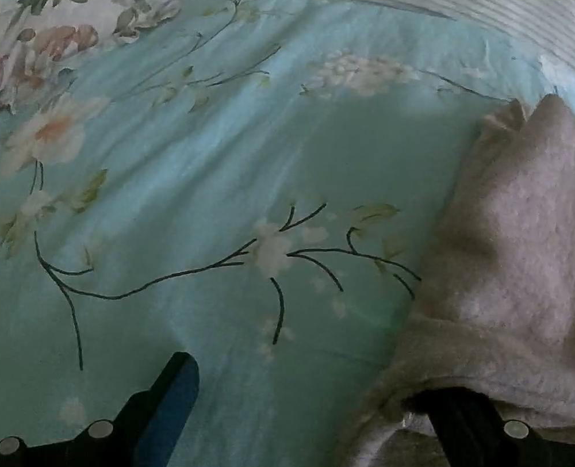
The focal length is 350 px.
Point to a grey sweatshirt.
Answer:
[562,280]

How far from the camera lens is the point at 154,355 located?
0.129 m

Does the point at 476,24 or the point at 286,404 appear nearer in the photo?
the point at 286,404

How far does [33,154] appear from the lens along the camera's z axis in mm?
208

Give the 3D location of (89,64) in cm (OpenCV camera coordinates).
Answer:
(-18.7, -16.2, 27.2)

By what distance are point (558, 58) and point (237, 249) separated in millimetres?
415

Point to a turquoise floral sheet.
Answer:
[176,199]

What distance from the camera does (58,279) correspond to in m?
0.151

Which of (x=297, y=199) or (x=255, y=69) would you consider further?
(x=255, y=69)

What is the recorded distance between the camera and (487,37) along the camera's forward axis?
0.285 metres

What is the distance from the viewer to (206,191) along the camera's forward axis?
17.4 centimetres

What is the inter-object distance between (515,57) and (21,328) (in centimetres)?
44.5

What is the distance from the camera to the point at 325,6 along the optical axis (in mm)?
289

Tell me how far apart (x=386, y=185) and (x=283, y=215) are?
0.054 metres

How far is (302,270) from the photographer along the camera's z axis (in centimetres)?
14.8

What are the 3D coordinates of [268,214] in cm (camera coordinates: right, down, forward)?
(-0.9, -0.9, 16.6)

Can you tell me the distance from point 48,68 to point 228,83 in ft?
0.696

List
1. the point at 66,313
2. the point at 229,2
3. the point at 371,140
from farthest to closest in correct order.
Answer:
the point at 229,2 → the point at 371,140 → the point at 66,313

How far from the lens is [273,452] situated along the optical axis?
4.21 inches
